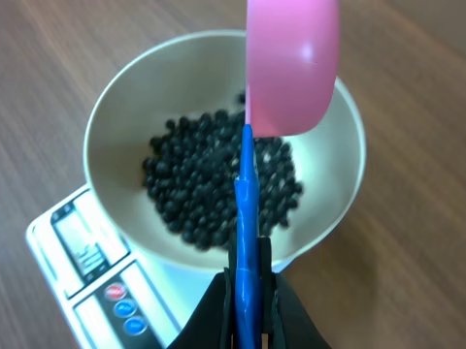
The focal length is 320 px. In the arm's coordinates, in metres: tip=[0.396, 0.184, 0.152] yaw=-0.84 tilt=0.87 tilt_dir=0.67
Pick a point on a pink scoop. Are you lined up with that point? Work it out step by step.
Pink scoop: pixel (292, 25)
Spot straight below the gripper: (251, 289)
Gap right in the image ≈ 0.013 m
Gap up in the image ≈ 0.086 m
Image right, in the arm's axes = (cos(yaw), sin(yaw)) = (cos(-0.84), sin(-0.84)) = (0.667, -0.745)
Image up, in the arm's axes = (-sin(yaw), cos(yaw)) = (0.745, 0.667)
Move = gap right * image right + gap up * image up = 0.013 * (0.667, -0.745) + 0.086 * (0.745, 0.667) = (0.073, 0.048) m
Goal = tip + move = (0.396, 0.184) + (0.073, 0.048) = (0.469, 0.232) m
Distance to move = sqrt(0.073^2 + 0.048^2) = 0.087 m
Lined up (within 0.02 m)? 0.087 >= 0.02, so no
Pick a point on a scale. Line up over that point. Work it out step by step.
Scale: pixel (126, 296)
Spot straight below the gripper: (251, 289)
Gap right in the image ≈ -0.080 m
Gap up in the image ≈ 0.007 m, after correcting for the viewing angle (in raw pixels, the point is below the landing spot)
Image right, in the arm's axes = (cos(yaw), sin(yaw)) = (cos(-0.84), sin(-0.84)) = (0.667, -0.745)
Image up, in the arm's axes = (-sin(yaw), cos(yaw)) = (0.745, 0.667)
Move = gap right * image right + gap up * image up = -0.080 * (0.667, -0.745) + 0.007 * (0.745, 0.667) = (-0.048, 0.064) m
Goal = tip + move = (0.396, 0.184) + (-0.048, 0.064) = (0.348, 0.248) m
Distance to move = sqrt((-0.048)^2 + 0.064^2) = 0.080 m
Lined up already (within 0.02 m)? 0.080 >= 0.02, so no
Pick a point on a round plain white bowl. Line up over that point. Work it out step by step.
Round plain white bowl: pixel (183, 80)
Spot straight below the gripper: (251, 289)
Gap right in the image ≈ -0.048 m
Gap up in the image ≈ 0.158 m
Image right, in the arm's axes = (cos(yaw), sin(yaw)) = (cos(-0.84), sin(-0.84)) = (0.667, -0.745)
Image up, in the arm's axes = (-sin(yaw), cos(yaw)) = (0.745, 0.667)
Move = gap right * image right + gap up * image up = -0.048 * (0.667, -0.745) + 0.158 * (0.745, 0.667) = (0.086, 0.141) m
Goal = tip + move = (0.396, 0.184) + (0.086, 0.141) = (0.482, 0.325) m
Distance to move = sqrt(0.086^2 + 0.141^2) = 0.165 m
Lined up already (within 0.02 m)? 0.165 >= 0.02, so no
